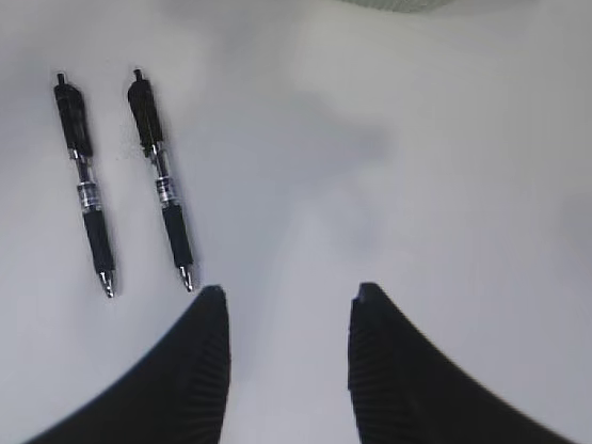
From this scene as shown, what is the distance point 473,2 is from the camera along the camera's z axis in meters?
0.357

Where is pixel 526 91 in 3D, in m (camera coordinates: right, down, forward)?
(0.155, -0.088, 0.352)

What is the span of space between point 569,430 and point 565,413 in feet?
0.033

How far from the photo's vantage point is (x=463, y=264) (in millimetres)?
339

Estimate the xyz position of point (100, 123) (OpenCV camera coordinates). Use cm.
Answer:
(-12.8, -6.5, 34.0)

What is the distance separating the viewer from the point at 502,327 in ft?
1.104

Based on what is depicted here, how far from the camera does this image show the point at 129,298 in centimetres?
33.1

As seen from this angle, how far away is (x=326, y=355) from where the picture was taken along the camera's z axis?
0.332 m

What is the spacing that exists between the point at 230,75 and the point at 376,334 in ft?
0.931

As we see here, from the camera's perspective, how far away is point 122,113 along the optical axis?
1.120ft

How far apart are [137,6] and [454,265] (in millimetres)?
272

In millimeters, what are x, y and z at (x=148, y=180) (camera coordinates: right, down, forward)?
(-95, -27, 337)

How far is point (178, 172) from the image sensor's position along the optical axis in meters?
0.339

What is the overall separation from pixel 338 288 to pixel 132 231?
0.136 meters

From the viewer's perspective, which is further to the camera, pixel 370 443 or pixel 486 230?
pixel 486 230

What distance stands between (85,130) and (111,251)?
0.080 metres

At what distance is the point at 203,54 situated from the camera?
34.7 centimetres

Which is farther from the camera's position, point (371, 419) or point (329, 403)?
point (329, 403)

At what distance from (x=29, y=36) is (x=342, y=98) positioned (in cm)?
21.4

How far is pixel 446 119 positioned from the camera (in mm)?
348

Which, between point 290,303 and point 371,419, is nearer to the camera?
point 371,419
